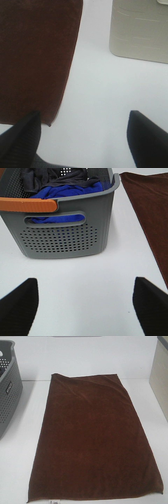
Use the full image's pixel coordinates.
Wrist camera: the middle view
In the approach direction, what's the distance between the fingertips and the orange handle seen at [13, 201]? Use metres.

about 0.205 m

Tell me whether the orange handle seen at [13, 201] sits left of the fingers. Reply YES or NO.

YES

